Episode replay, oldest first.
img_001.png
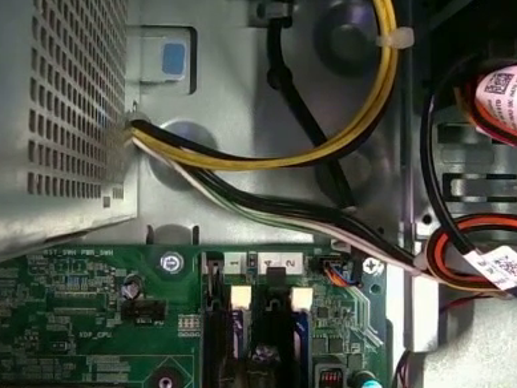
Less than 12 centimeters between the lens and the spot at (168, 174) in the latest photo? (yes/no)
No.

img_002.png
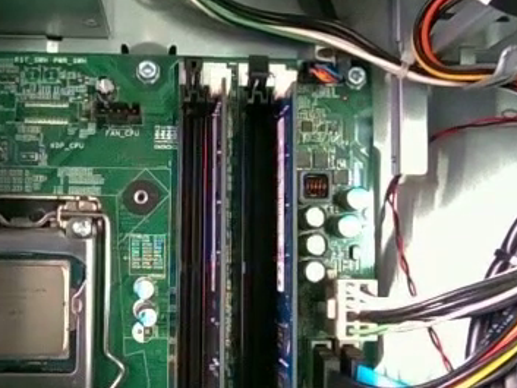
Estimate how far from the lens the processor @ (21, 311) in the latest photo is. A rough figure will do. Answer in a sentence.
The camera is 18 centimeters from the processor @ (21, 311) in the latest photo.

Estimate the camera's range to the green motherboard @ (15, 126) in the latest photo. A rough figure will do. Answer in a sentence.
I'd estimate 19 centimeters.

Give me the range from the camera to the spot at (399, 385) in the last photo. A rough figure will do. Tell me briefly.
Estimated at 17 centimeters.

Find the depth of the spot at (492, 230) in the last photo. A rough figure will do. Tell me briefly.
23 centimeters, roughly.

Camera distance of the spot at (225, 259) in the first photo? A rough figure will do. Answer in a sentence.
I'd say 19 centimeters.

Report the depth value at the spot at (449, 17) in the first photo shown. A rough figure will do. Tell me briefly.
Looks like 19 centimeters.

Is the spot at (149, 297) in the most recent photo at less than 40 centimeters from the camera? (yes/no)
Yes.

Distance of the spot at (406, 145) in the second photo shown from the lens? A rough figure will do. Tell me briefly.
22 centimeters, roughly.

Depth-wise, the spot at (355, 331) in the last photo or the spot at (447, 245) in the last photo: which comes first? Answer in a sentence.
The spot at (355, 331) in the last photo is nearer the lens.

